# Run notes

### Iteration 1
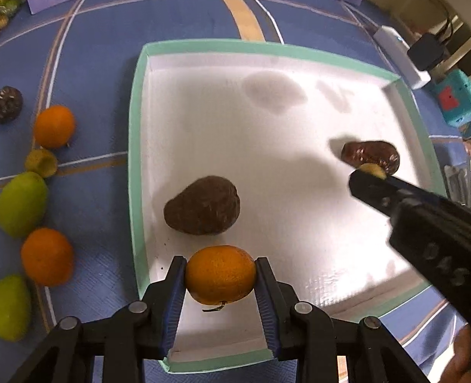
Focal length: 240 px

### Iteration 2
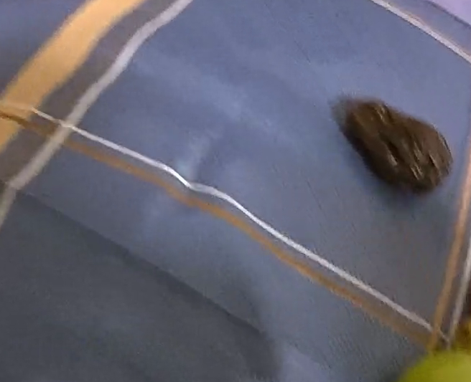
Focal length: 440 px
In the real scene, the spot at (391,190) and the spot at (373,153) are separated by 2.0 cm, point to point.
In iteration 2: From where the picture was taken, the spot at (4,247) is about 15.6 cm away.
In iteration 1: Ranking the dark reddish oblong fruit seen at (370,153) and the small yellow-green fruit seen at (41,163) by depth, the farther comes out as the dark reddish oblong fruit.
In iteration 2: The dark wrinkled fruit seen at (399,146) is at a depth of 19.6 cm.
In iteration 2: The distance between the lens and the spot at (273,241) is 17.8 cm.
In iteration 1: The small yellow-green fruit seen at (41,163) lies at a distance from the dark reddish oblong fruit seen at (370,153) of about 25.3 cm.
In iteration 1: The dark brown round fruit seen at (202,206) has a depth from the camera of 12.9 cm.
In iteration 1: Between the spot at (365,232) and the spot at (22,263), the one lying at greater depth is the spot at (365,232).
